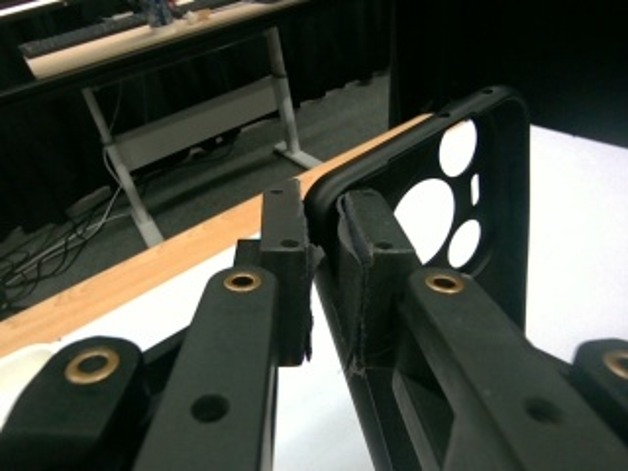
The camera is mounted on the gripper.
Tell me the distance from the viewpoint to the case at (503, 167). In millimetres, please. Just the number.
127
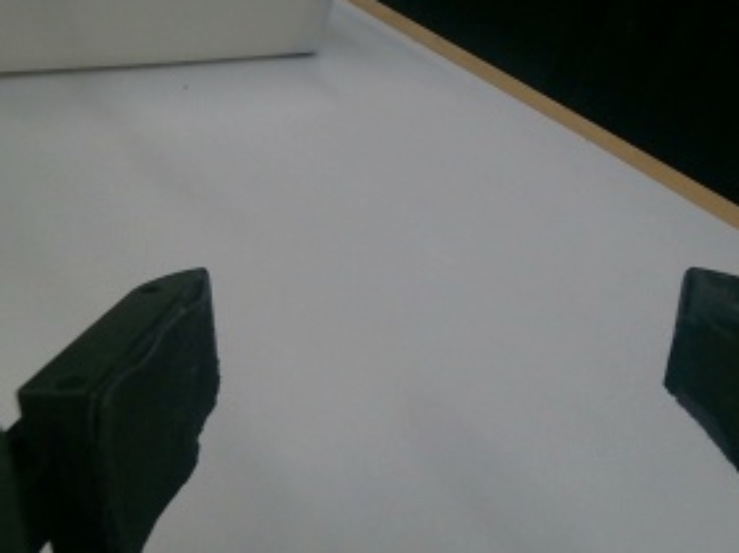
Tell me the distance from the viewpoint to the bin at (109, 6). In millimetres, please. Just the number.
335
